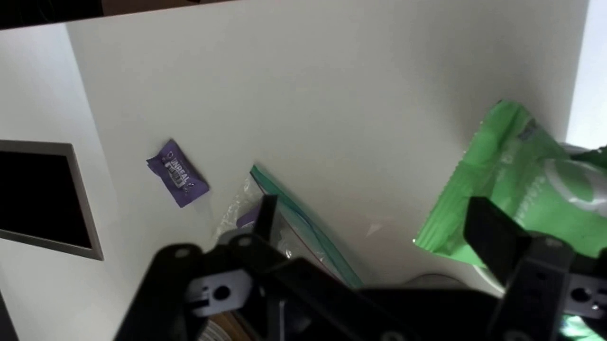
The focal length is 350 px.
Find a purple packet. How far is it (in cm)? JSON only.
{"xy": [169, 165], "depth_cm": 40.8}
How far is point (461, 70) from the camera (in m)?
0.277
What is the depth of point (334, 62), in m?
0.312
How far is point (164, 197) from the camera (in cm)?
44.5
